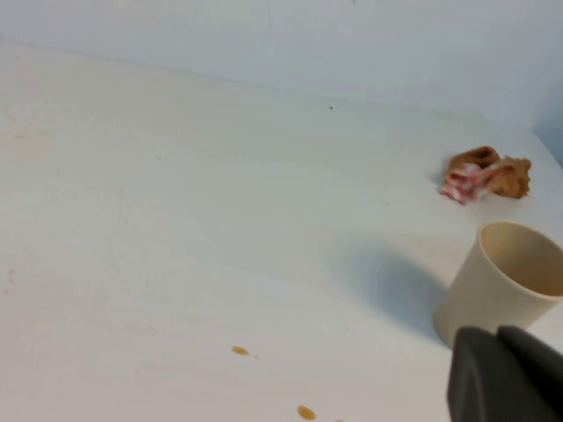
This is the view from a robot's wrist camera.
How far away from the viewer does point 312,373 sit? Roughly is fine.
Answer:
The range from the camera to point 312,373 is 34 centimetres.
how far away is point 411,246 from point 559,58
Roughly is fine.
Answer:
The straight-line distance between point 559,58 and point 411,246 is 32 centimetres.
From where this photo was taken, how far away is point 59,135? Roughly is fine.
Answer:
Along the camera's viewing axis, point 59,135 is 44 centimetres out.
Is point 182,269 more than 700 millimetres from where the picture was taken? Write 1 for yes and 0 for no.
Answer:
0
